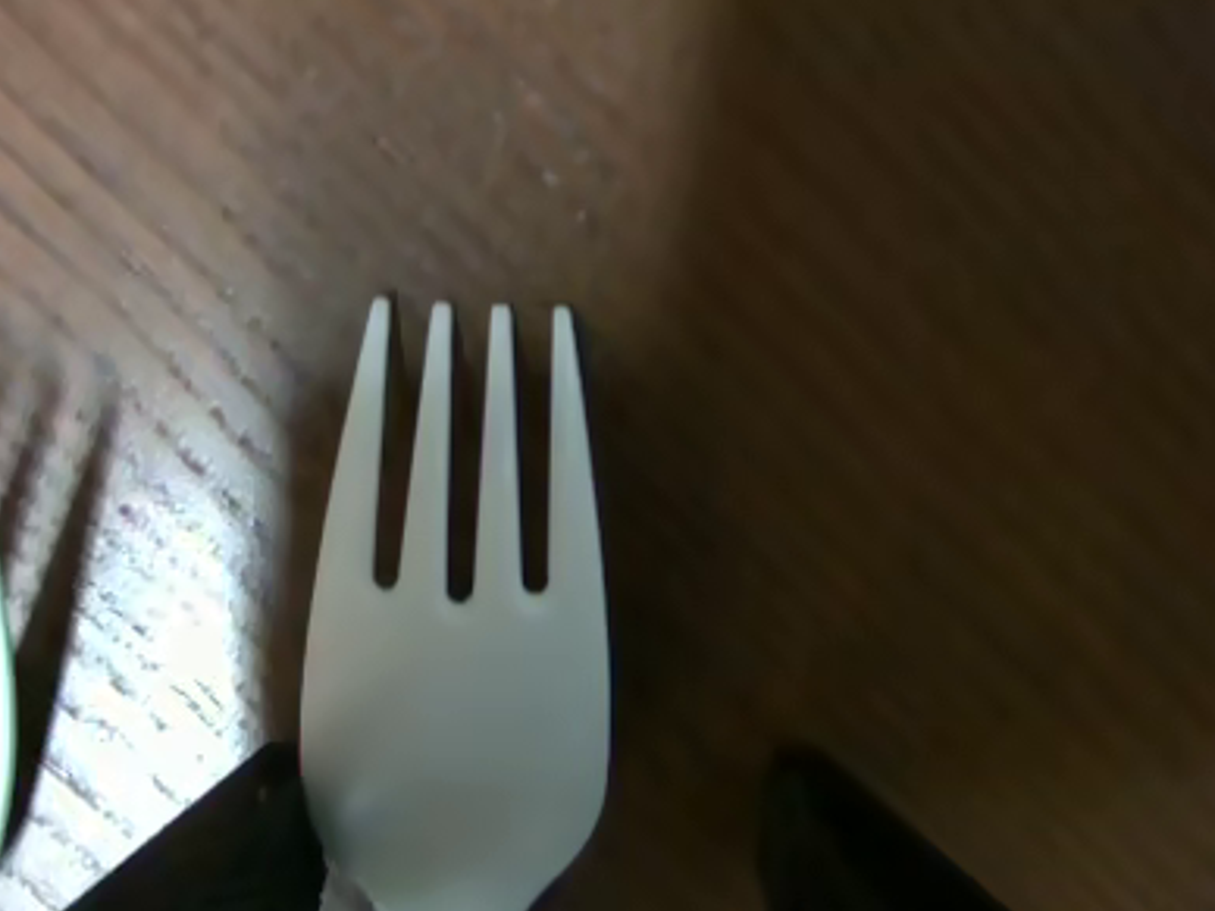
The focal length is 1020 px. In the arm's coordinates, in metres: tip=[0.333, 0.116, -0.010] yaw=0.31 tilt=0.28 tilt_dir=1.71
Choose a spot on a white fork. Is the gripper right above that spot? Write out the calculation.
White fork: pixel (455, 727)
Going straight down, the gripper lands at: (521, 799)
Offset right in the picture ≈ -0.006 m
Offset up in the picture ≈ 0.009 m
Picture right, in the arm's axes = (cos(yaw), sin(yaw)) = (cos(0.31), sin(0.31)) = (0.952, 0.305)
Picture up, in the arm's axes = (-sin(yaw), cos(yaw)) = (-0.305, 0.952)
Move = offset right × picture right + offset up × picture up = -0.006 × (0.952, 0.305) + 0.009 × (-0.305, 0.952) = (-0.008, 0.007) m
New position = tip + move = (0.333, 0.116) + (-0.008, 0.007) = (0.325, 0.123) m
Length of the move = √((-0.008)² + 0.007²) = 0.011 m
Lined up (within 0.02 m)? 0.011 < 0.02, so yes
